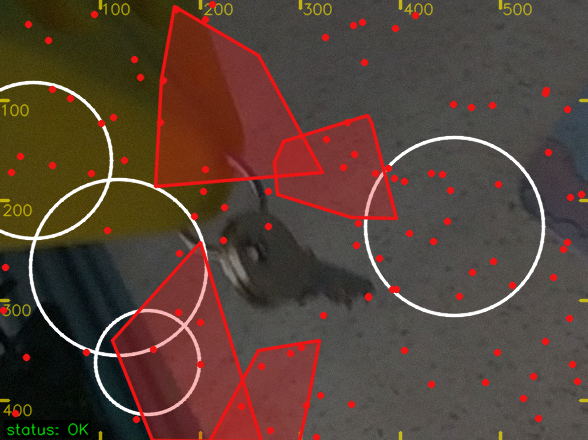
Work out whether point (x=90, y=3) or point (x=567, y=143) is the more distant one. point (x=567, y=143)
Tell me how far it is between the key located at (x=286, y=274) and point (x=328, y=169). 34.5 cm
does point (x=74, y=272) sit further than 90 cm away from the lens nope
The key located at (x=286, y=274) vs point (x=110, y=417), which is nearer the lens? the key located at (x=286, y=274)
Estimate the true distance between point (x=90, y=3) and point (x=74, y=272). 50.3 cm
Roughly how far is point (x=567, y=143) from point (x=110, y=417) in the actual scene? 33.8 cm
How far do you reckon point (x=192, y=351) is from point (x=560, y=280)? 22.1 cm
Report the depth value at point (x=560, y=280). 35.0 cm
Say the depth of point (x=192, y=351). 49.1 cm
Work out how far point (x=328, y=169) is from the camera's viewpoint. 46.6 cm
